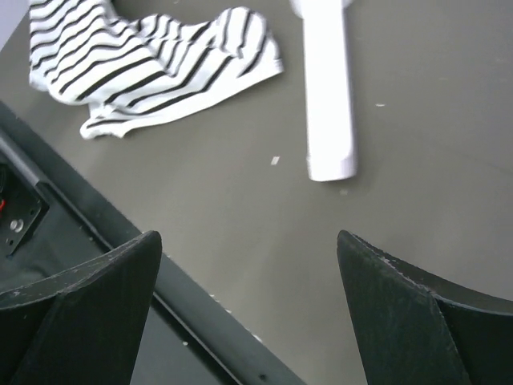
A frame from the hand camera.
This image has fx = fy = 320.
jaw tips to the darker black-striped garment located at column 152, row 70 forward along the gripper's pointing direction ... 20.0 centimeters.
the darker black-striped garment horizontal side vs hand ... Left.
